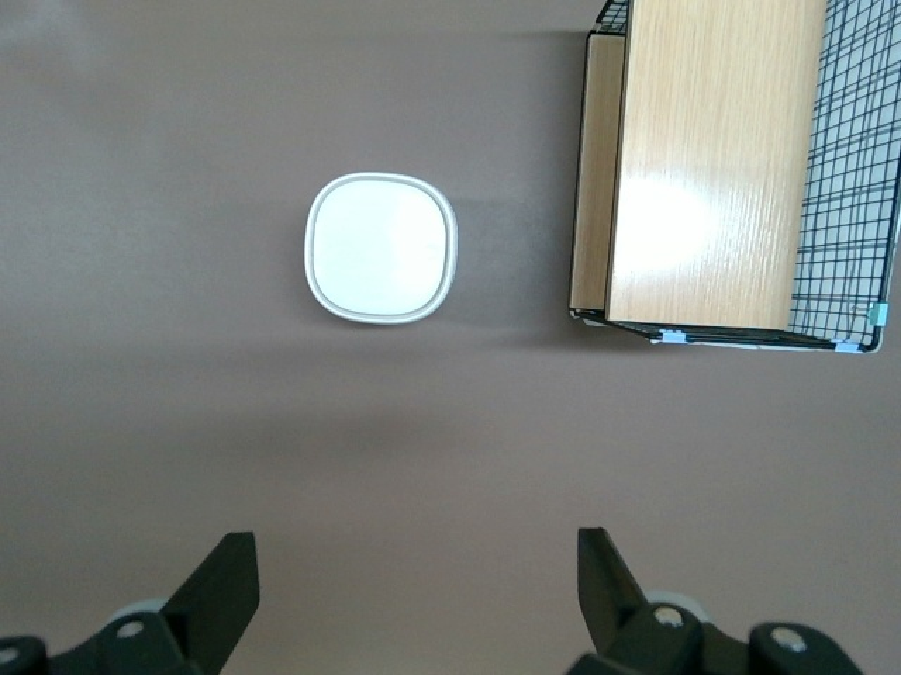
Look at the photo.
<question>If this photo were mirrored side-to-side, on which side of centre would the light wooden box at pixel (736,200) be: left or right?
A: right B: left</question>
<answer>B</answer>
<question>Reading the photo right to left like a line of Arabic text, do you come to the light wooden box at pixel (736,200) after or before the photo's centre?
A: before B: after</question>
<answer>A</answer>
